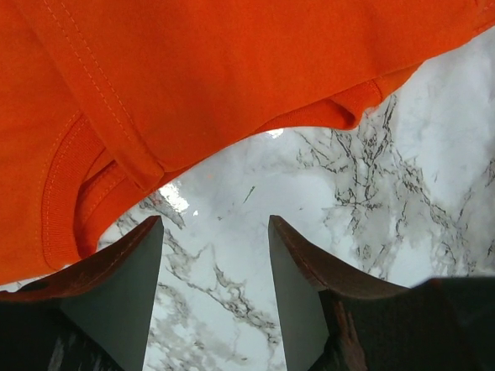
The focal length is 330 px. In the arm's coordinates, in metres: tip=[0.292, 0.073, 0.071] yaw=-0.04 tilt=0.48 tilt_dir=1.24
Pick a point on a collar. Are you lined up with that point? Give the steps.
Collar: at (67, 203)
Going straight down, the gripper lands at: (204, 174)
Offset right in the image ≈ -0.078 m
Offset up in the image ≈ -0.007 m
Image right, in the arm's axes = (cos(yaw), sin(yaw)) = (cos(-0.04), sin(-0.04)) = (0.999, -0.040)
Image up, in the arm's axes = (-sin(yaw), cos(yaw)) = (0.040, 0.999)
Move = offset right × image right + offset up × image up = -0.078 × (0.999, -0.040) + (-0.007) × (0.040, 0.999) = (-0.078, -0.004) m
New position = tip + move = (0.292, 0.073) + (-0.078, -0.004) = (0.214, 0.069) m
Length of the move = √((-0.078)² + (-0.004)²) = 0.078 m
Lined up (within 0.02 m)? 0.078 ≥ 0.02, so no
